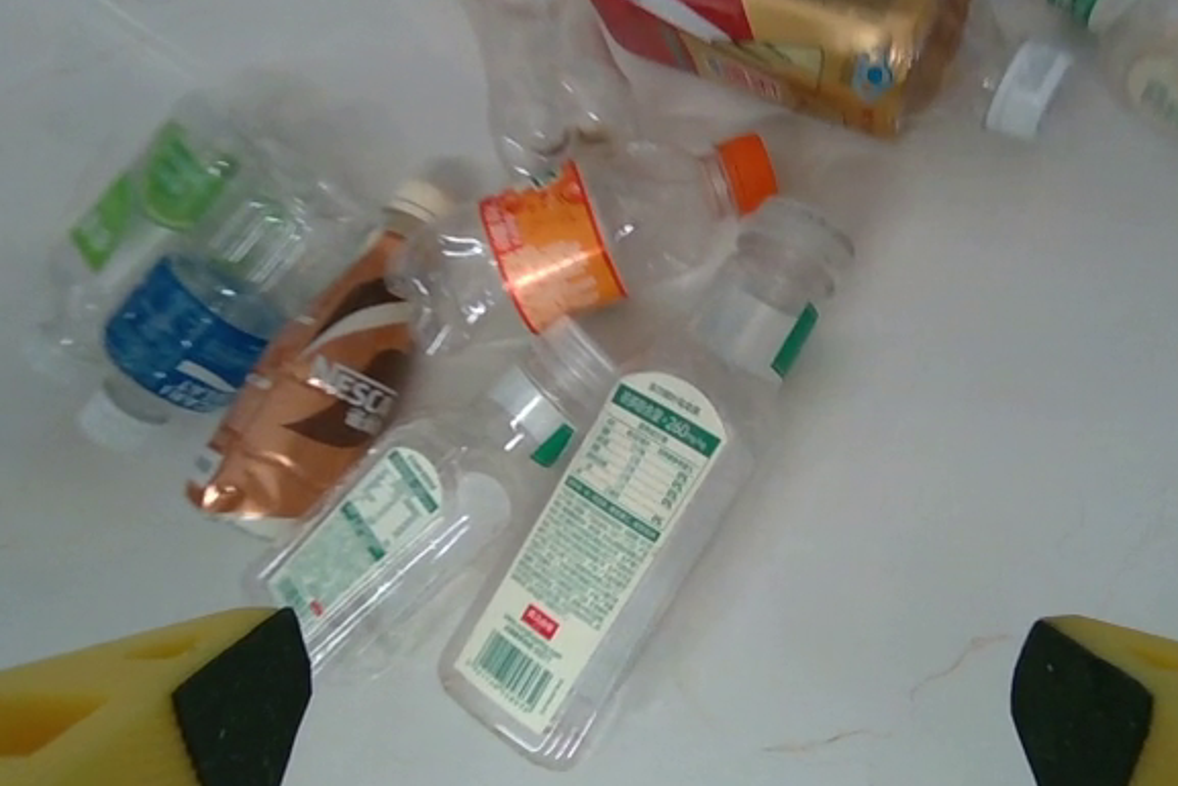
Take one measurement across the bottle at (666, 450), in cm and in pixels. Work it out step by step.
Actual size ≈ 20.2 cm
Edge pixels: (494, 729), (816, 210)
Apparent size = sqrt((816 - 494)^2 + (729 - 210)^2) = 611 px
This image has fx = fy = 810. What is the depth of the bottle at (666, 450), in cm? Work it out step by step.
Distance = focal length * actual size / apparent size = 810 * 20.2 / 611 = 26.8 cm
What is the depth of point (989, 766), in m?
0.266
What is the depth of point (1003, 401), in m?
0.290
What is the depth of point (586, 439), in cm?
27.0
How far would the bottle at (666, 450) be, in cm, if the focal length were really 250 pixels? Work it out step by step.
Distance = focal length * actual size / apparent size = 250 * 20.2 / 611 = 8.3 cm
